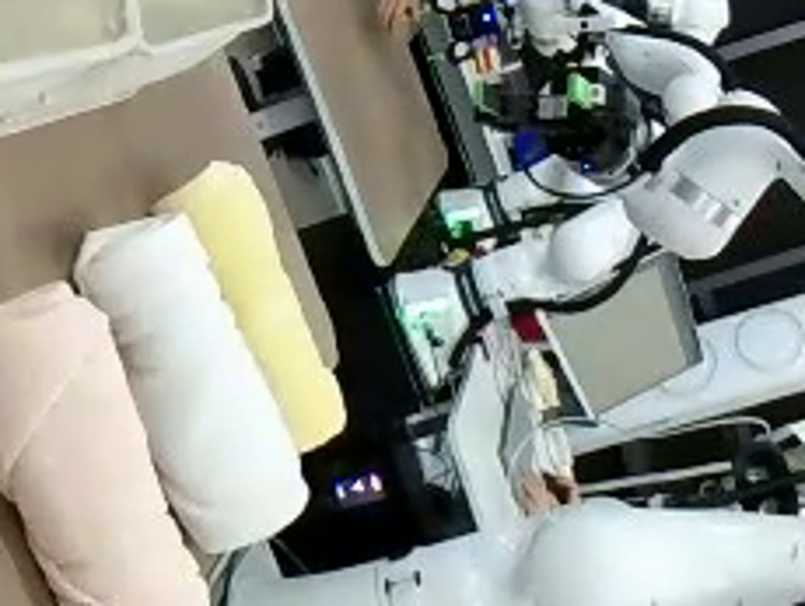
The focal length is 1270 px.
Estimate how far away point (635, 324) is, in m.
2.864
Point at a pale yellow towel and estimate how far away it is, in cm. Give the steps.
Location: (243, 215)
Endpoints: (196, 181), (341, 425)
Size in the image = sqrt((341 - 196)^2 + (425 - 181)^2) = 284 px
Real size ≈ 20.8 cm
Depth = focal length * real size / size in the image = 1270 * 20.8 / 284 = 93.0 cm
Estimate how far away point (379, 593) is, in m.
1.124
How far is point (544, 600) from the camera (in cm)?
105.3
